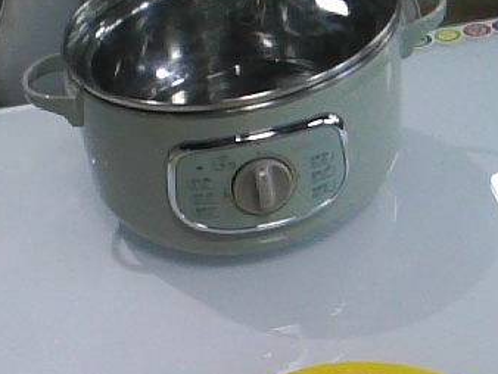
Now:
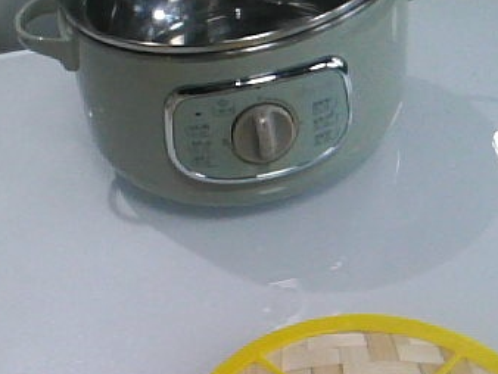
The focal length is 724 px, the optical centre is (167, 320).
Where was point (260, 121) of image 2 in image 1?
[259, 175]
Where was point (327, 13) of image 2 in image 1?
[324, 73]
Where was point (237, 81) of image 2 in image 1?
[237, 137]
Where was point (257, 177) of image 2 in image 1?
[257, 227]
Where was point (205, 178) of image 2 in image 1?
[207, 229]
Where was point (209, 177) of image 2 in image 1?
[211, 227]
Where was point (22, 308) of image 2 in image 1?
[27, 355]
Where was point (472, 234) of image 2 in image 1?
[468, 282]
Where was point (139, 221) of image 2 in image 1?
[142, 269]
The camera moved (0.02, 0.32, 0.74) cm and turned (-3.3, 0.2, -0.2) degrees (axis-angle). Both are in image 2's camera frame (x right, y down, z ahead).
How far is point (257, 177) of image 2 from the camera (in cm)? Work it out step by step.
Match in image 1: (257, 227)
Lens distortion: small
With the camera's turn undone = (257, 227) rotated by (3.3, -0.2, 0.2) degrees = (256, 185)
Disparity in y = 185 − 177 = 8 px, too small to triangulate
Depth by eye ≈ 48.4 cm
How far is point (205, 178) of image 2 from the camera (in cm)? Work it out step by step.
Match in image 1: (207, 229)
Lens distortion: small
With the camera's turn undone = (207, 229) rotated by (3.3, -0.2, 0.2) degrees = (205, 186)
Disparity in y = 186 − 178 = 8 px, too small to triangulate
Depth by eye ≈ 48.9 cm
